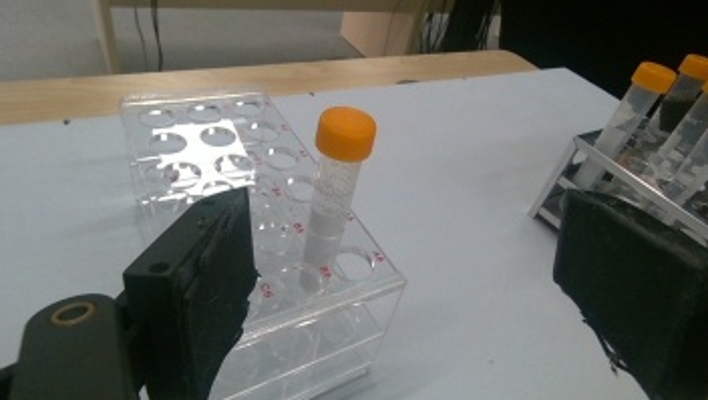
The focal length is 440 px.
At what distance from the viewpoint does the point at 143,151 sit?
0.203m

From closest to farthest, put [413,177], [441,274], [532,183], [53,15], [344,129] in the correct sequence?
[344,129], [441,274], [413,177], [532,183], [53,15]

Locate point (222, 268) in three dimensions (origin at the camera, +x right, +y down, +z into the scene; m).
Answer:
(-0.024, 0.013, 0.080)

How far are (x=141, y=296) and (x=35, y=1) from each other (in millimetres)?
2622

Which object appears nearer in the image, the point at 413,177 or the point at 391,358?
the point at 391,358

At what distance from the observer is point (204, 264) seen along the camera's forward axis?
73 mm

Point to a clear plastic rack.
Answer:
(186,127)

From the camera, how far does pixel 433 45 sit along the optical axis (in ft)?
5.951

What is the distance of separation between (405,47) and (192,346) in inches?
75.20

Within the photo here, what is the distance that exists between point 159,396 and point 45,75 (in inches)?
76.58

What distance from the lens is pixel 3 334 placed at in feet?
0.644

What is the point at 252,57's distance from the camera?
1971 mm

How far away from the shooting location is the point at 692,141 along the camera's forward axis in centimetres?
28.5

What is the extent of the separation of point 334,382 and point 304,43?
85.84 inches

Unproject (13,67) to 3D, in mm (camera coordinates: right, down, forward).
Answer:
(-1240, -483, 1604)

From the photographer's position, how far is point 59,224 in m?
0.248

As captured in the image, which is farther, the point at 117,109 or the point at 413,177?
the point at 117,109

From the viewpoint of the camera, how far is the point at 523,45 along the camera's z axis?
4.642ft
